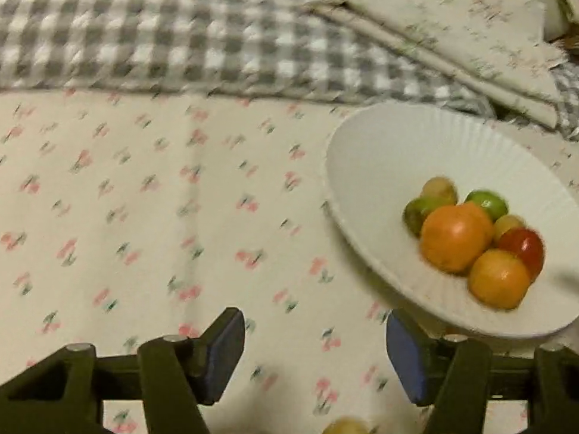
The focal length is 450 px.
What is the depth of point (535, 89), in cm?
43.9
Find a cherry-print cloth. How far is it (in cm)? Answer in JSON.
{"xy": [12, 225], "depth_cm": 23.1}
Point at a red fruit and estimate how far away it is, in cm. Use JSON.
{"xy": [522, 242], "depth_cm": 25.7}
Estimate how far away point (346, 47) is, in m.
0.397
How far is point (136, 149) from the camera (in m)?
0.299
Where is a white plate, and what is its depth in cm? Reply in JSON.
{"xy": [386, 150], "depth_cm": 32.6}
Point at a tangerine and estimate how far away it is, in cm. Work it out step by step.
Location: (455, 234)
Opposite edges: (428, 263), (479, 208)
Size in pixels = sqrt((479 - 428)^2 + (263 - 208)^2) = 75 px
Actual size: about 4.6 cm
Depth = focal length * actual size / size in pixels = 450 * 4.6 / 75 = 27.6 cm
